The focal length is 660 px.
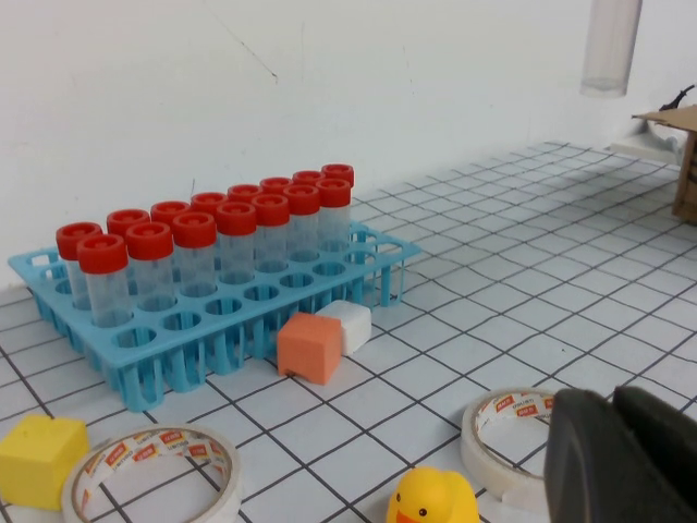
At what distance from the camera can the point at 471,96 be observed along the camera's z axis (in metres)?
0.97

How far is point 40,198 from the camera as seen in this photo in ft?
2.01

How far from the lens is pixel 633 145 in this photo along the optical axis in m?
1.26

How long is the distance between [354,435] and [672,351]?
27.0 centimetres

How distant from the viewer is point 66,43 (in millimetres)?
579

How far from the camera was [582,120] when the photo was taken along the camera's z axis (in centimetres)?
121.0

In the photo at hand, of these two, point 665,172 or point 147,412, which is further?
point 665,172

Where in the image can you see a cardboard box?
(691, 153)

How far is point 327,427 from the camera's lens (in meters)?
0.44

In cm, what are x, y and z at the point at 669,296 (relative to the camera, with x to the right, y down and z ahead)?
(29.1, 2.6, 61.4)

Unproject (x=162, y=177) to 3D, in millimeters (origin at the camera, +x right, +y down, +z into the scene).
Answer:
(-194, -94, 683)

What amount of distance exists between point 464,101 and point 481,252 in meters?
0.35

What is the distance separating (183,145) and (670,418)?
0.64 meters

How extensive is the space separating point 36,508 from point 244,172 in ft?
1.49

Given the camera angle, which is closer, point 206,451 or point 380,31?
point 206,451

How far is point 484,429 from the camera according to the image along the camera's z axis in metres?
0.43

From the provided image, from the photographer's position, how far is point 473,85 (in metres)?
0.97

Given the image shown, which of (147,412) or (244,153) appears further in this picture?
(244,153)
